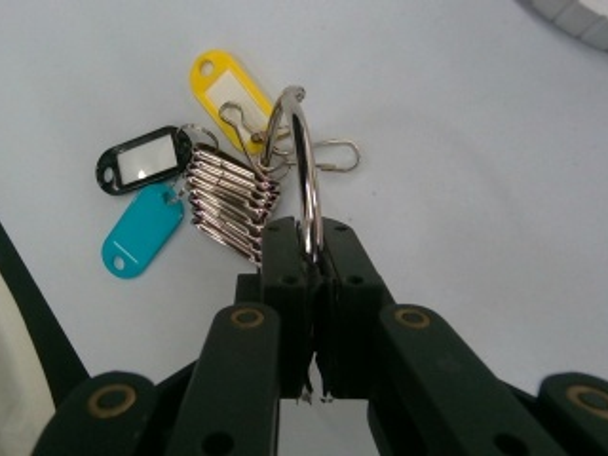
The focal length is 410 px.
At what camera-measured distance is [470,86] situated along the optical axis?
0.509 ft

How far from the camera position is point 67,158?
0.597ft

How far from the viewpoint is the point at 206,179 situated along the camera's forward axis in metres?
0.163

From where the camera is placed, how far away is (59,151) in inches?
7.18

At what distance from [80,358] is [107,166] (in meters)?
0.092

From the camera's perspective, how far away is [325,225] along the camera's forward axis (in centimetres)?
11.6

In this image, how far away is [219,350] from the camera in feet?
0.204

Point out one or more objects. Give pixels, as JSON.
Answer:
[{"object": "large metal key ring", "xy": [303, 162]}]

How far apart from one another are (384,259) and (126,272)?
0.109m

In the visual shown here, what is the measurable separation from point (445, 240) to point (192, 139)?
0.109 m

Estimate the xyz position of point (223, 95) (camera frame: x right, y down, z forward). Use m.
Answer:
(-0.033, -0.054, 0.167)

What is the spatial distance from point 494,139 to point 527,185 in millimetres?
20

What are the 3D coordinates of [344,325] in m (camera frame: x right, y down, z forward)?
(0.008, 0.019, 0.079)

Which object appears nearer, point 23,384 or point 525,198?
point 525,198

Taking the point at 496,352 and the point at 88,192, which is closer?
the point at 496,352

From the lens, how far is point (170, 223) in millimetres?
171

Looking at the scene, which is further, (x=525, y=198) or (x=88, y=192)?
(x=88, y=192)

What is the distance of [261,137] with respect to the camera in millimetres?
165
